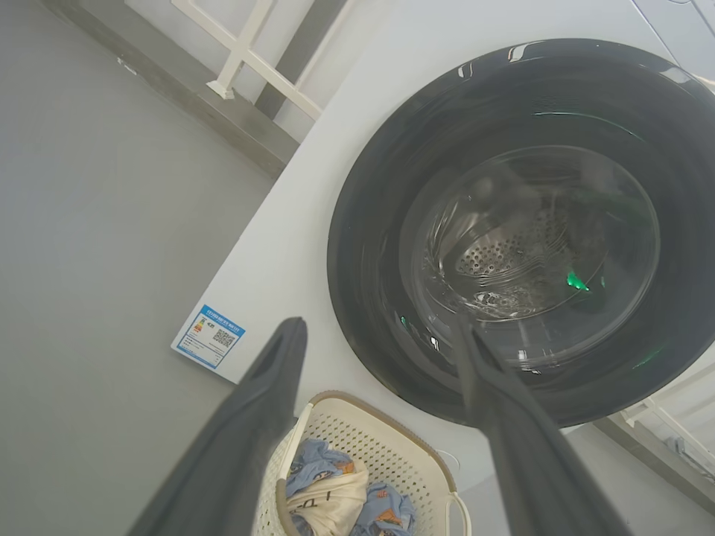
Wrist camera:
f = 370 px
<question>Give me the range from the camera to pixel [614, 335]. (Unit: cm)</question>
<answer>Depth: 45.1 cm.</answer>
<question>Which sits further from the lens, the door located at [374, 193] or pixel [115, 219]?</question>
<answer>Pixel [115, 219].</answer>
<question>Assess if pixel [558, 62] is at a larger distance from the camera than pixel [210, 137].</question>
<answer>no</answer>
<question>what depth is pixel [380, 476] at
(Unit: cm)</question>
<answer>62.9 cm or so.</answer>
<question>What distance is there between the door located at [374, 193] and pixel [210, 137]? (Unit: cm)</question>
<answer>About 98.8 cm, straight-line.</answer>
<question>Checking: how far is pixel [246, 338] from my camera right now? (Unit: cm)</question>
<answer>Pixel [246, 338] sits about 55.4 cm away.</answer>
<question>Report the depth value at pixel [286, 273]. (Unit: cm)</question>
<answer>I'd say 49.3 cm.</answer>
